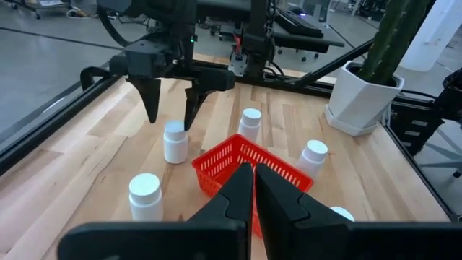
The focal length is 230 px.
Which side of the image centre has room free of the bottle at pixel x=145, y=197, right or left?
Right.
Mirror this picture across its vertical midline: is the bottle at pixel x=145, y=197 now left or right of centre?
Right.
